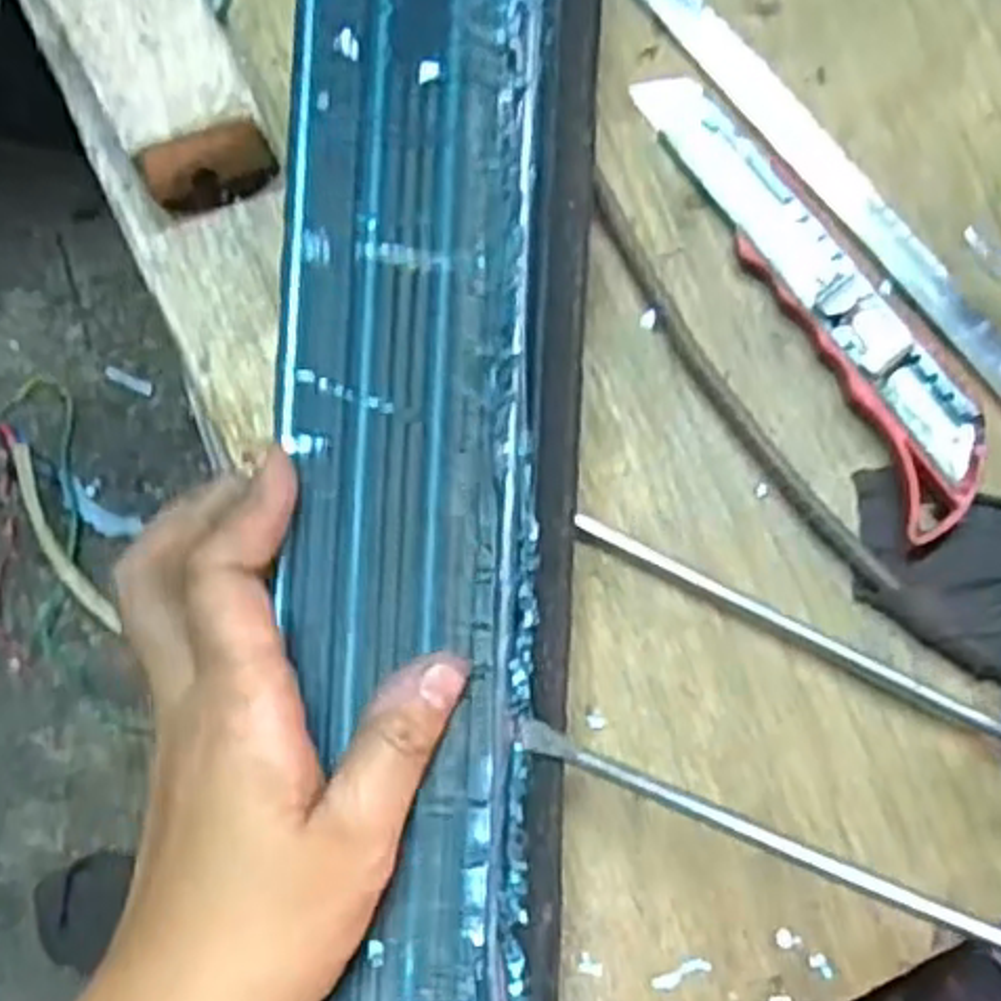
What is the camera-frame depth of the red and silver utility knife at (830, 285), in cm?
35.3
